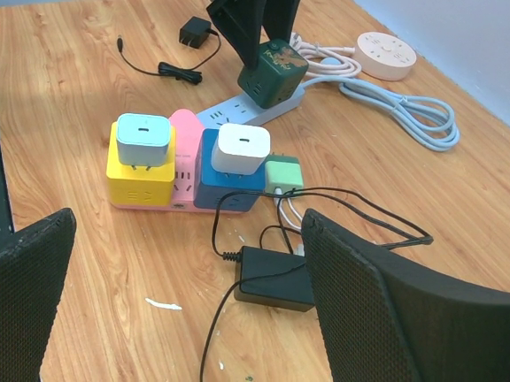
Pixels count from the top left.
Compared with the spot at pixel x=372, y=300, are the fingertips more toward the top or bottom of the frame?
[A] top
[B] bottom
[A] top
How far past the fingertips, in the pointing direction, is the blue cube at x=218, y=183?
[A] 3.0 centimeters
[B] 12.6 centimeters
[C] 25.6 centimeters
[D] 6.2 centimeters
[B] 12.6 centimeters
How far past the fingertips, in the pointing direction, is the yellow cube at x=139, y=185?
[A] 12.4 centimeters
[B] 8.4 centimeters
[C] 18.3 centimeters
[A] 12.4 centimeters
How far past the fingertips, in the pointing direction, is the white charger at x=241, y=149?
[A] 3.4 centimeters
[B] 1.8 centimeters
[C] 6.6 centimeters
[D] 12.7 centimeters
[D] 12.7 centimeters
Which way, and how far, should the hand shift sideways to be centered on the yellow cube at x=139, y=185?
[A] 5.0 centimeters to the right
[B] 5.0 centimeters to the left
[B] 5.0 centimeters to the left
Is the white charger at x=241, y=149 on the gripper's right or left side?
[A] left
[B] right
[B] right
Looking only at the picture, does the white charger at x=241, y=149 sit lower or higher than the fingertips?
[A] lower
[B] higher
[B] higher
